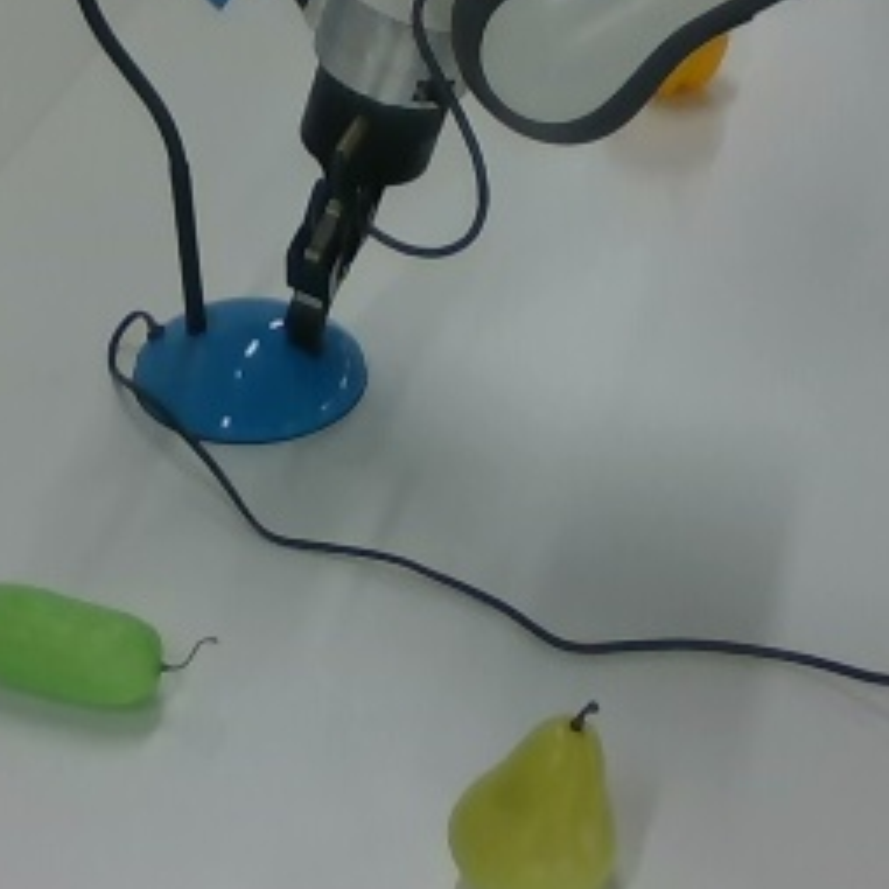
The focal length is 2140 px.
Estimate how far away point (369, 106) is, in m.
1.134
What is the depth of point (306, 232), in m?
1.186
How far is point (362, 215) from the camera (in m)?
1.165
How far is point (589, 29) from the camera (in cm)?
94.2
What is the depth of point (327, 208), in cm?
114.8
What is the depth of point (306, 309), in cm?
121.9
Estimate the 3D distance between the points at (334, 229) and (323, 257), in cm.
1.9
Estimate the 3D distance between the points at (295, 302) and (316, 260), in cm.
7.9
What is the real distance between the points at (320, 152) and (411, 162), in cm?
4.9
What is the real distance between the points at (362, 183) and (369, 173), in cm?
0.8
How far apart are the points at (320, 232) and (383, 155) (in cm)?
5.5
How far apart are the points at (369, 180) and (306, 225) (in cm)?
6.3
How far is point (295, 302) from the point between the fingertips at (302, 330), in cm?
3.1
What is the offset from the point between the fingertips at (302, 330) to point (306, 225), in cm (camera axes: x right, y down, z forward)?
0.0, -5.5, -6.3
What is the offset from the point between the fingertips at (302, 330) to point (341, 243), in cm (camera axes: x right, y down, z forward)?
1.9, -4.4, -7.6
